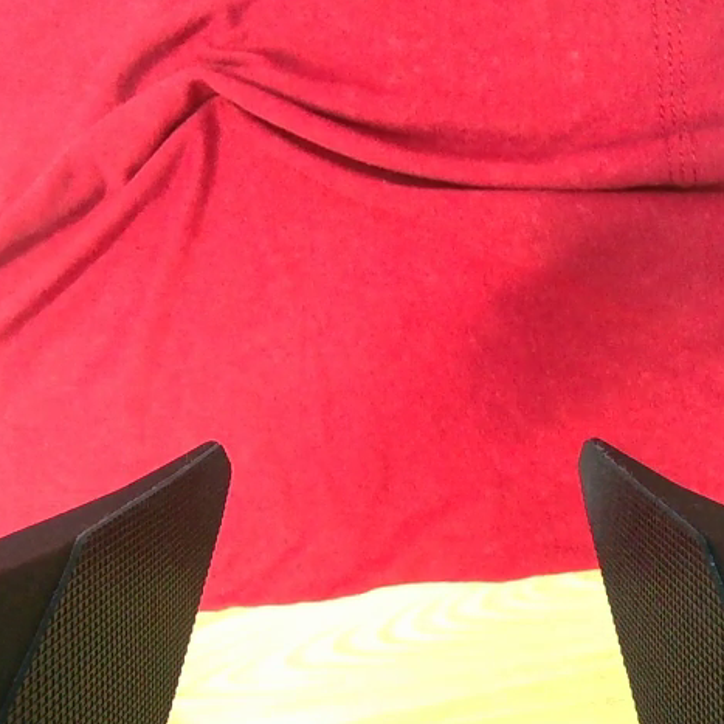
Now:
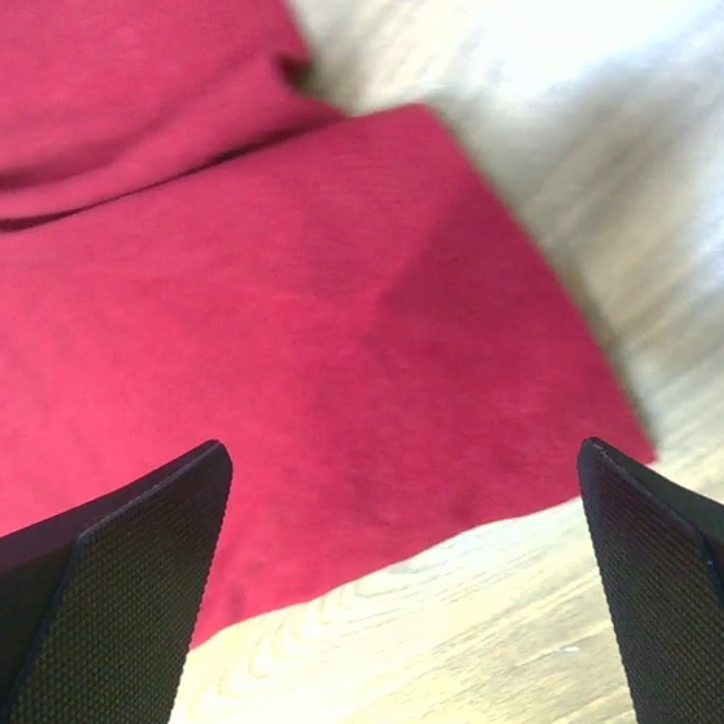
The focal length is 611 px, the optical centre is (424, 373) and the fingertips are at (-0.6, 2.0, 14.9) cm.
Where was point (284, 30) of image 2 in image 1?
out of view
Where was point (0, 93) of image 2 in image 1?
[423, 64]
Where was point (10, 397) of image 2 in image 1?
[270, 319]
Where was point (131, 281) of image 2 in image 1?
[464, 256]
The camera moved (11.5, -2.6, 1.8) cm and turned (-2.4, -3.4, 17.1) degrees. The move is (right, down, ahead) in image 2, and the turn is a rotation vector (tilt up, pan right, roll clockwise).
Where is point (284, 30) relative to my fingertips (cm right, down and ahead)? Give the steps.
Same point in image 1: out of view, so can't triangulate
Depth ≈ 16.3 cm
Right of the camera ≈ -3.8 cm
Down from the camera ≈ -9.3 cm
From the fingertips = (right, down, depth) − fingertips = (-3.8, -9.3, 16.3) − (-0.6, 2.0, 14.9) = (-3.2, -11.3, 1.4) cm
Would the fingertips close on that exact spot? no
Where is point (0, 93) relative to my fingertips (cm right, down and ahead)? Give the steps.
Same point in image 1: (423, 64)
Lens distortion: small
With the camera's turn undone = (423, 64) rotated by (2.4, 3.4, -17.1) degrees = (363, 41)
Disparity in x = 363 − 0 = 363 px
Pixels from centre = 363 − 424 = -61 px
Depth = (focal length × move right − pixels from centre × move ahead) ÷ disparity = (611 × 11.5 − (-61) × 1.8) ÷ 363 = (7026.5 − (-109.8)) ÷ 363 = 7136.3 ÷ 363 = 19.7 cm
Right of the camera ≈ -13.9 cm
Down from the camera ≈ -9.2 cm
From the fingertips = (right, down, depth) − fingertips = (-13.9, -9.2, 19.7) − (-0.6, 2.0, 14.9) = (-13.3, -11.2, 4.8) cm
Would the fingertips close on that exact spot? no
